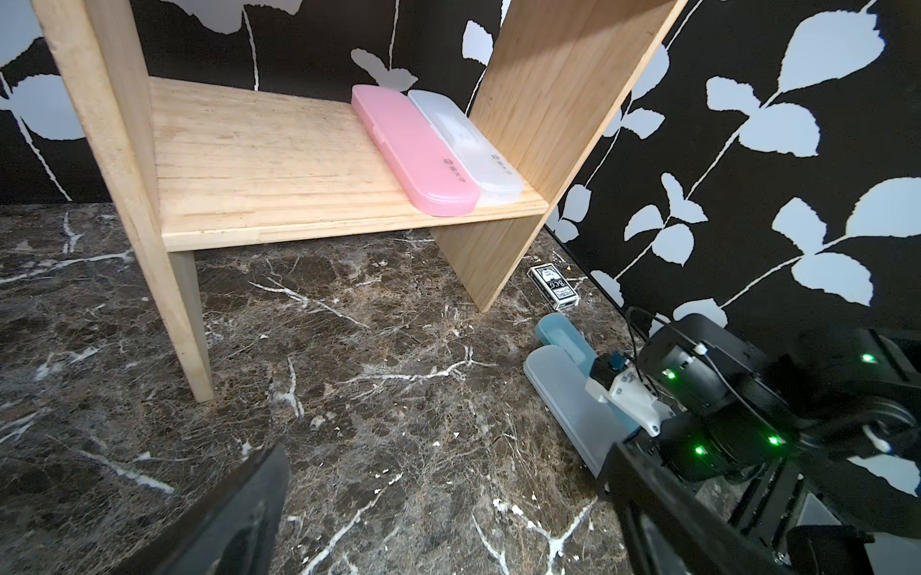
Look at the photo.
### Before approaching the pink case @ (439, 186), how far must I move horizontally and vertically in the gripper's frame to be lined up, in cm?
1.2 cm left / 2.3 cm up

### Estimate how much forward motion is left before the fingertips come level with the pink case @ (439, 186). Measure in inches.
9.7 in

